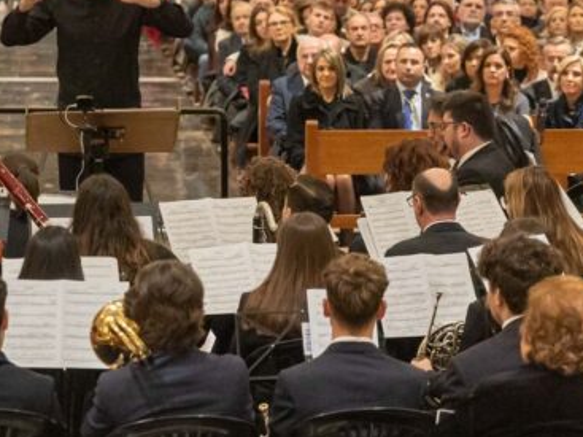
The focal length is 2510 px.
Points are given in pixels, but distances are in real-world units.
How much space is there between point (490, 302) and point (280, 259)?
1186 mm

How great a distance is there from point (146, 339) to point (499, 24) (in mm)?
8727

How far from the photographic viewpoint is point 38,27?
40.5ft

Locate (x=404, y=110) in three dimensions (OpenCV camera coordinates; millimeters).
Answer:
(631, -607, 14162)

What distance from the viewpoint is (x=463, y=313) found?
29.9ft

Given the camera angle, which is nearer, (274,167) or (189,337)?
(189,337)

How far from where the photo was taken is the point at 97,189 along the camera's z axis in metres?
9.69

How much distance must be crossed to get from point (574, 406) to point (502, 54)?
275 inches

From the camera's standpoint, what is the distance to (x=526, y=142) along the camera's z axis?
13164 mm

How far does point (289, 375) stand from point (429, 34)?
9221 mm

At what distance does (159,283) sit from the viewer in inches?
309

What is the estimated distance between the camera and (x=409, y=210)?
10.4m

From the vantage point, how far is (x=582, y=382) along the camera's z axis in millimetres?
7350

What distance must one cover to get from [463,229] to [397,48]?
14.2ft

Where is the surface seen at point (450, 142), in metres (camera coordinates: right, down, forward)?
(0.74, -0.36, 11.86)

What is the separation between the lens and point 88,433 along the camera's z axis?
7838 mm

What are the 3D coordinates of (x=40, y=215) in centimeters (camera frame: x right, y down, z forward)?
(-110, -1, 1098)

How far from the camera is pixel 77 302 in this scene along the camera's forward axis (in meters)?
8.47

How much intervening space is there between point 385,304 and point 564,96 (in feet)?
19.8
